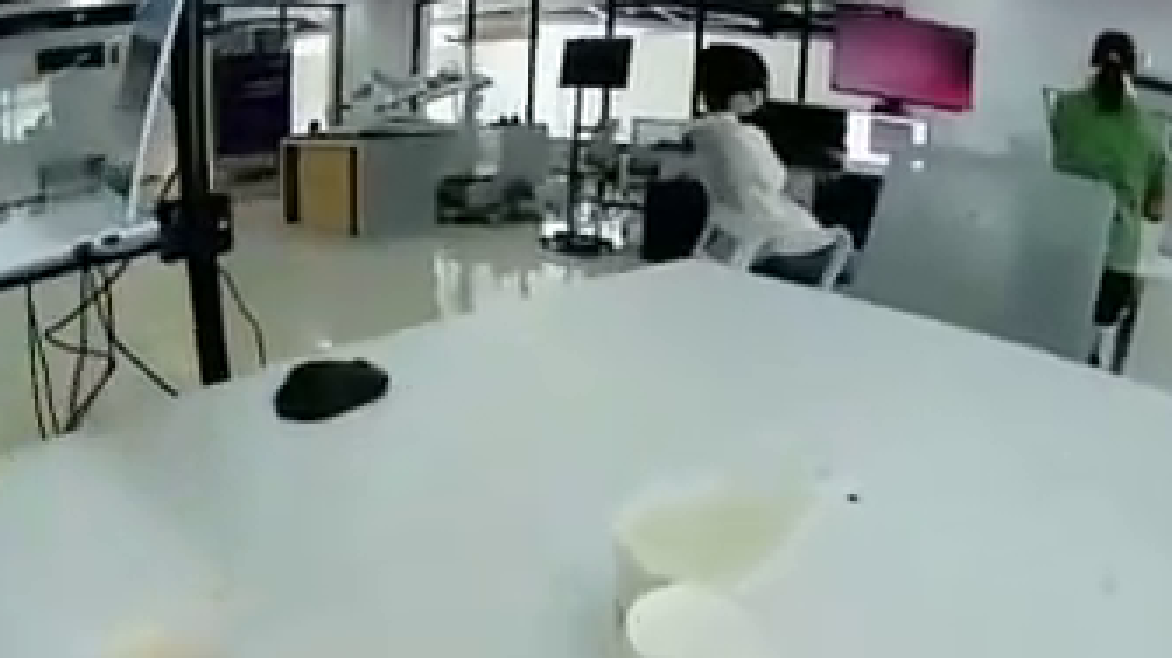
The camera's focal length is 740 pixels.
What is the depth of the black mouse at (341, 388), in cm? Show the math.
True span ≈ 9.2 cm
Edge pixels: (277, 393), (385, 385)
Span in the image = √((385 − 277)² + (393 − 385)²) = 108 px
Distance from the camera = focal length × true span ÷ span in the image = 740 × 9.2 ÷ 108 = 63.0 cm
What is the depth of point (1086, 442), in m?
0.598
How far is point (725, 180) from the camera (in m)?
2.233
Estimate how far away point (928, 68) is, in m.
2.503
